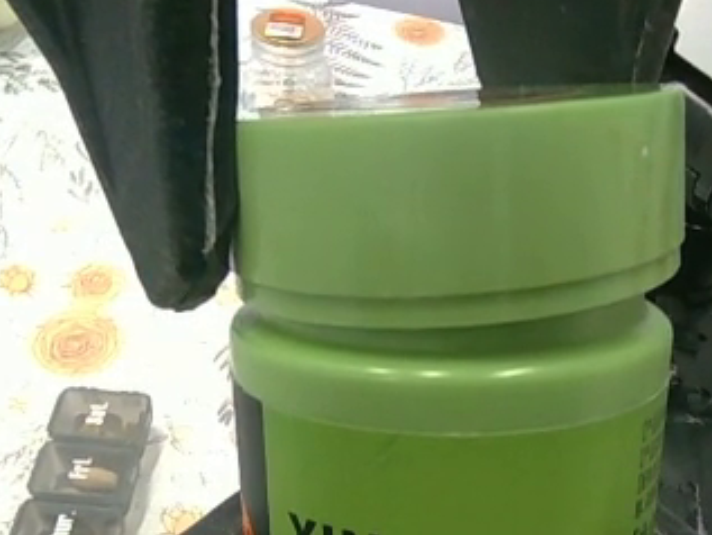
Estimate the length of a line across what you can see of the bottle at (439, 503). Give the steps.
True span ≈ 4.5 cm
Endpoints: (243, 503), (654, 503)
Span in the image = 654 − 243 = 411 px
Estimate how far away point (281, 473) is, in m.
0.09
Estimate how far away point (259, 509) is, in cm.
9.4
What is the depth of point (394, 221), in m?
0.07
